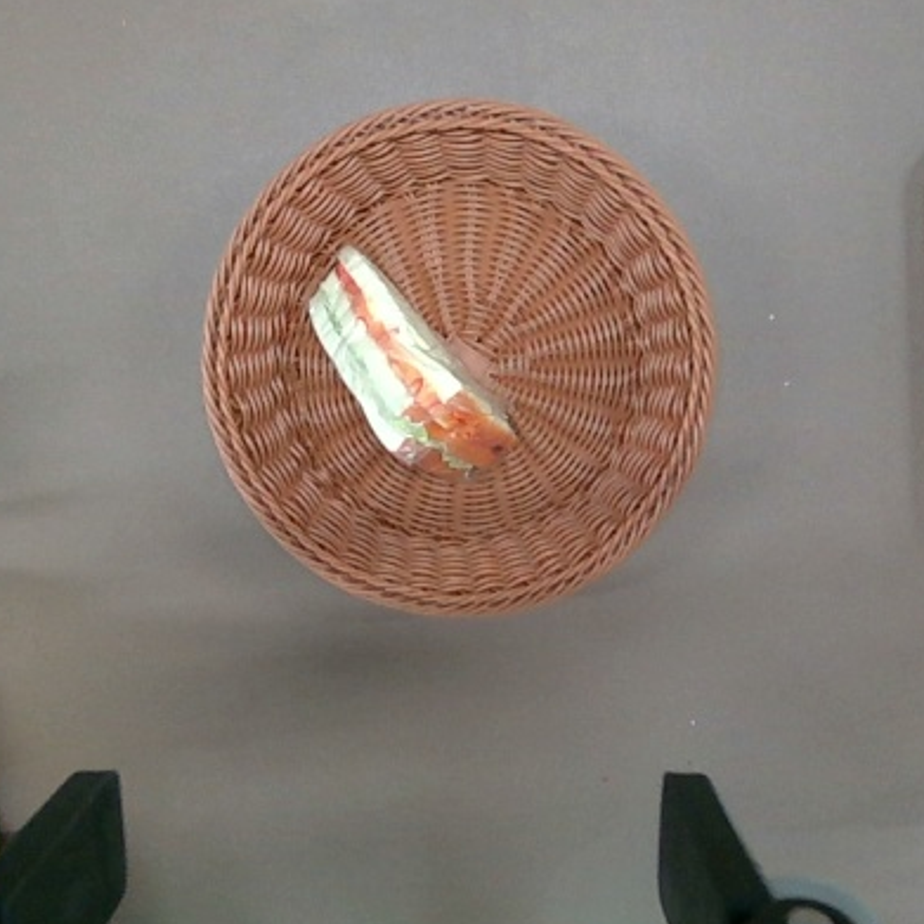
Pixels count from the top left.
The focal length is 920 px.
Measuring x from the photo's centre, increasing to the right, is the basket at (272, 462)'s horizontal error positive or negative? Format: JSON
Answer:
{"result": "negative"}
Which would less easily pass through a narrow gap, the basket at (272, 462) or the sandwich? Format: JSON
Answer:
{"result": "the basket"}
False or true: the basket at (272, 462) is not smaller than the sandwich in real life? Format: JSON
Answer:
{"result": "true"}
